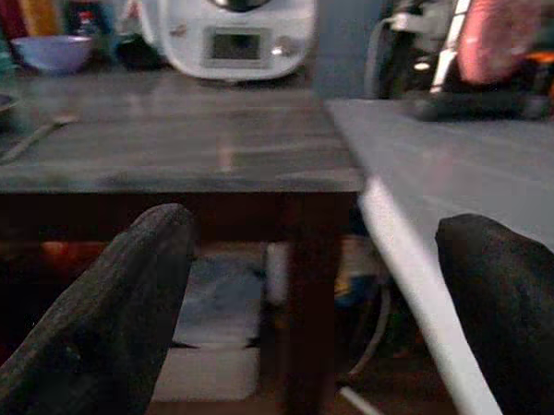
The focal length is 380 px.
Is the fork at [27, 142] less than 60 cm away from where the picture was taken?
yes

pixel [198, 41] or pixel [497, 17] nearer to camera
That's pixel [497, 17].

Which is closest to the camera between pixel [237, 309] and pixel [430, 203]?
Looks like pixel [430, 203].

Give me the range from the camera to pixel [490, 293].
It's roughly 7.6 cm from the lens.

